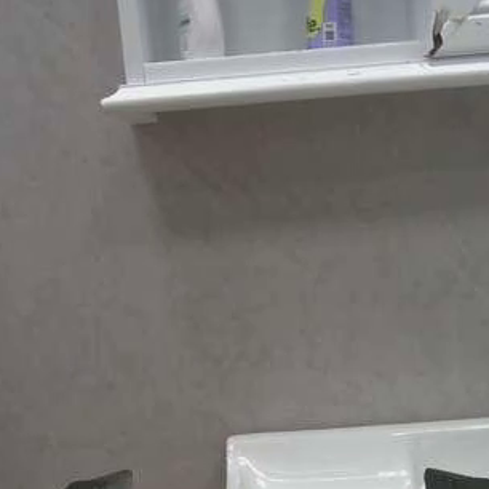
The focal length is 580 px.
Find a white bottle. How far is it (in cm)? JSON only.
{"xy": [200, 29], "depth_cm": 53.3}
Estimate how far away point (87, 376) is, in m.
0.682
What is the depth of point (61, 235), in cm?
64.0
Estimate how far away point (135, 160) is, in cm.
61.8
